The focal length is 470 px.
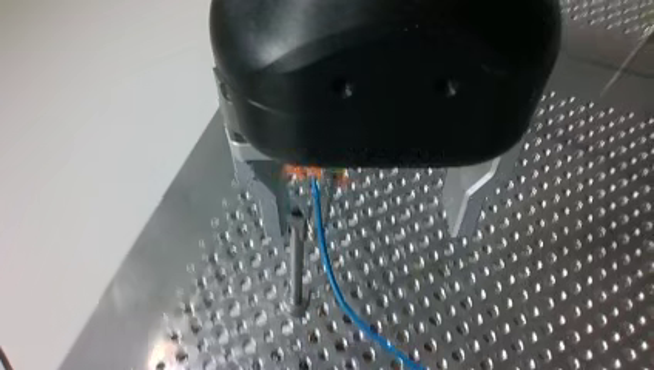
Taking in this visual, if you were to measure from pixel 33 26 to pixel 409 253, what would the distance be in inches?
17.54

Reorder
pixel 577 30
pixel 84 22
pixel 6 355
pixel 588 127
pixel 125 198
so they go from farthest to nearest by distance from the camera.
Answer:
pixel 577 30 → pixel 84 22 → pixel 588 127 → pixel 125 198 → pixel 6 355

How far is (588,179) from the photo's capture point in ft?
1.39

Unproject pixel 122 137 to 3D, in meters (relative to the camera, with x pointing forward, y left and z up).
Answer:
(0.416, 0.184, 0.051)

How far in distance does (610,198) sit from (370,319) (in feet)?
0.80

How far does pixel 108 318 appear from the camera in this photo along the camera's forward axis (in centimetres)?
32.8

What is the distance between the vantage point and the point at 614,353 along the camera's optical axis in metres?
0.34

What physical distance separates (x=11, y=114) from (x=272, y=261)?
10.92 inches

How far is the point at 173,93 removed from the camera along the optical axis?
45.1 cm

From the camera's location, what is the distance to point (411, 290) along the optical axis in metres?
0.35

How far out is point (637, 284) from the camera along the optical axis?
37.0 centimetres

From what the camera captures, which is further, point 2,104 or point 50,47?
point 50,47

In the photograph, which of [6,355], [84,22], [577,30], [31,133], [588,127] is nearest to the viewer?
[6,355]

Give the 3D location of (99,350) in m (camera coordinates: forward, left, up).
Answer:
(0.316, 0.155, -0.104)

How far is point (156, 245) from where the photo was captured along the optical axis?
1.178ft

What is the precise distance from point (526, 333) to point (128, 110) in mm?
385

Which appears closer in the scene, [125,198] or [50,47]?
[125,198]

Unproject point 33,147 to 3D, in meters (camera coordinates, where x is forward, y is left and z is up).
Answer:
(0.403, 0.255, 0.041)

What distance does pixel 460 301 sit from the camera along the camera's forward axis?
1.157 ft

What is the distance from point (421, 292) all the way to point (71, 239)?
269 millimetres

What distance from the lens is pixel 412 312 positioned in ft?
1.14

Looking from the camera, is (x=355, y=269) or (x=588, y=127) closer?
(x=355, y=269)

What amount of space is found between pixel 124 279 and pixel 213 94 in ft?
0.65
